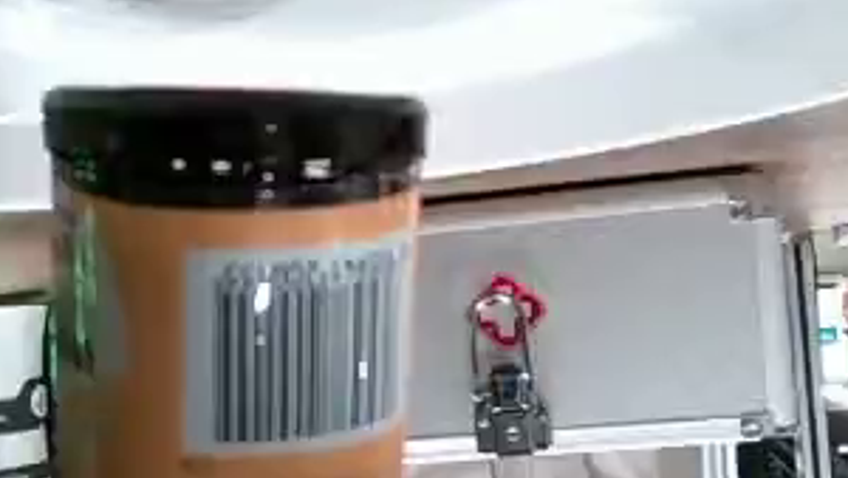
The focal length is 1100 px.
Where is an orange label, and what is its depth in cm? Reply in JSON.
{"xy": [227, 340], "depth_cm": 10.9}
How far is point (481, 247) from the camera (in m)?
0.502
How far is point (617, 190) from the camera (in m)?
0.491
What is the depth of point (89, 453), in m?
0.118
